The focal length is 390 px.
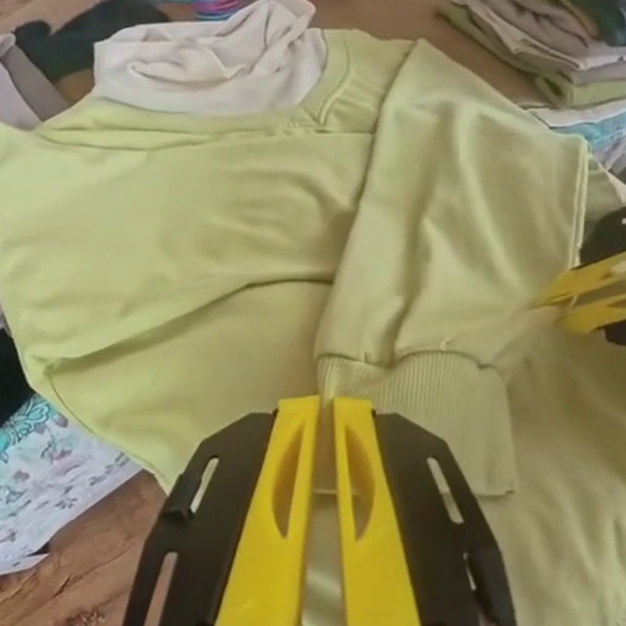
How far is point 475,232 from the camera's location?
0.861ft

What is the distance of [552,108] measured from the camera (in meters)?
0.524

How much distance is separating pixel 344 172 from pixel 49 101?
37.7cm

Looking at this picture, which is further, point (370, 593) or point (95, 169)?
point (95, 169)

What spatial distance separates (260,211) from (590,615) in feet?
1.166

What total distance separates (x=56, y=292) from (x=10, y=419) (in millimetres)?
128

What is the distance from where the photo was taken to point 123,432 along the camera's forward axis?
219mm

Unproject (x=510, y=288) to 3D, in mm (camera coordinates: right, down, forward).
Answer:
(129, -20, 242)

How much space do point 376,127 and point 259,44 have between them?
232mm

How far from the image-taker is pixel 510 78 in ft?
1.779

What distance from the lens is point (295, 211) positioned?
0.322 meters

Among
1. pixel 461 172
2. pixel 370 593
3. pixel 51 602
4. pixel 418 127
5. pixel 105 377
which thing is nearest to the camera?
pixel 370 593

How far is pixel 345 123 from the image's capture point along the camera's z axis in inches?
15.41

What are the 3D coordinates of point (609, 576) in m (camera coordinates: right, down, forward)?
(0.166, 0.137, 0.145)

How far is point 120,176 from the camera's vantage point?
0.333 metres

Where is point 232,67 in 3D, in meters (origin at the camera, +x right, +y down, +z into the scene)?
(-0.093, -0.286, 0.415)

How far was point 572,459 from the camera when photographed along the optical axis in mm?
199

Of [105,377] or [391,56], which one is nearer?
[105,377]

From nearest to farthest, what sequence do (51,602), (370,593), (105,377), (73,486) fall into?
(370,593) < (105,377) < (73,486) < (51,602)

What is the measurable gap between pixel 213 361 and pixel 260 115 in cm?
29.1

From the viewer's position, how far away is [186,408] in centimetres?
22.6

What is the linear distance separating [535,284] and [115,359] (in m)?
0.281

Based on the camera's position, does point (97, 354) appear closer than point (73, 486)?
Yes
